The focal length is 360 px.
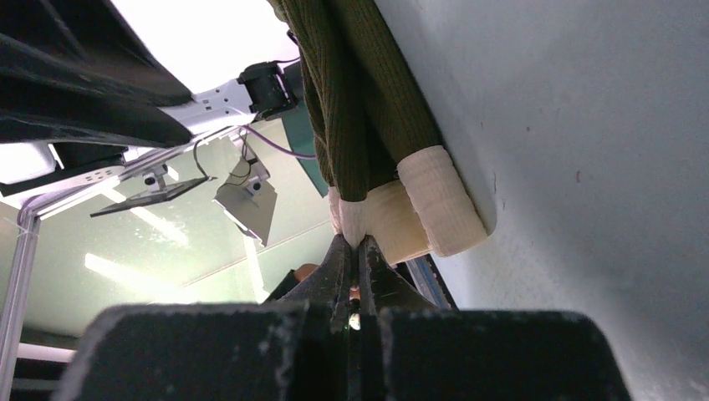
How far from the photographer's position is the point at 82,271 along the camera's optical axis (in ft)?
4.93

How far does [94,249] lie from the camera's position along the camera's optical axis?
1.44 m

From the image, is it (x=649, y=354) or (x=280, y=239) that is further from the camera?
(x=280, y=239)

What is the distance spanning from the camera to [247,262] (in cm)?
187.6

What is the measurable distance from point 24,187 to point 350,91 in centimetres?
46.6

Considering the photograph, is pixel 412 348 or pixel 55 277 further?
pixel 55 277

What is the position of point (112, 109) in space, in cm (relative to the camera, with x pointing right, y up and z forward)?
(-10.0, 3.8, 14.6)

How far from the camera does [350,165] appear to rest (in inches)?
5.14

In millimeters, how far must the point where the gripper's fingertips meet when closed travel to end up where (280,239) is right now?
1784

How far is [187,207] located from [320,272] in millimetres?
1506

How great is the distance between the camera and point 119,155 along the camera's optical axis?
18.32 inches

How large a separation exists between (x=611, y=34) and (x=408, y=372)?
0.04 metres

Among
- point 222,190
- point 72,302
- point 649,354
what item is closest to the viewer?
point 649,354

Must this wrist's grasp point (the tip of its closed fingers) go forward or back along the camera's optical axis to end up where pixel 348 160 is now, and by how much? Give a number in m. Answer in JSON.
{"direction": "back", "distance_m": 0.019}

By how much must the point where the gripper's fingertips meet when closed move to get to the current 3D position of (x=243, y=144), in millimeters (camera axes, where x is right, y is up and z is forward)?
(-350, 196, 958)

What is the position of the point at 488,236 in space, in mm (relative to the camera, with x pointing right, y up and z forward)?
(46, -12, 126)

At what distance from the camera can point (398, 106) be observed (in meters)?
0.13

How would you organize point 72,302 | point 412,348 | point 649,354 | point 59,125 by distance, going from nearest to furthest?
point 412,348, point 649,354, point 59,125, point 72,302

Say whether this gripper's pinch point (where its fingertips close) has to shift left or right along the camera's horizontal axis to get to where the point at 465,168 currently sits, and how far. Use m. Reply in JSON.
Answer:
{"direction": "right", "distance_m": 0.036}

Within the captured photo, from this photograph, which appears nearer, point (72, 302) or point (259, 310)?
point (259, 310)

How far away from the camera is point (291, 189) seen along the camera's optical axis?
65.23 inches

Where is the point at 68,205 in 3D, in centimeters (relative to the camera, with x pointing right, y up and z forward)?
(-85.6, -0.9, 105.5)

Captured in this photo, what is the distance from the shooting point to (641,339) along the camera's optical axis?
62 millimetres

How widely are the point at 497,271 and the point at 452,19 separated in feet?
0.30

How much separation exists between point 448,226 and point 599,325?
0.181 feet

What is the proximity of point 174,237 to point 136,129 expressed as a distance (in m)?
1.59

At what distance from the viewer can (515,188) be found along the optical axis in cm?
8.6
